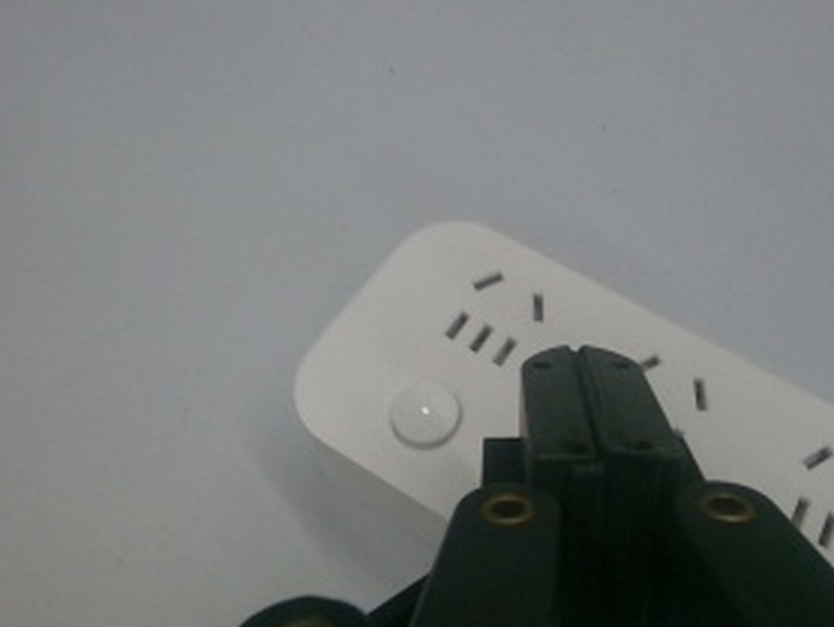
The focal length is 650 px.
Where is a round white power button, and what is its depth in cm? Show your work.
Position in the image: (424, 415)
Opposite edges: (391, 415), (460, 415)
Span in pixels = 460 - 391 = 69 px
Actual span: about 1.4 cm
Depth = focal length * actual span / span in pixels = 650 * 1.4 / 69 = 13.2 cm
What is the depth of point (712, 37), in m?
0.252
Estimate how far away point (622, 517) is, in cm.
7.7
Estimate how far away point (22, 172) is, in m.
0.202
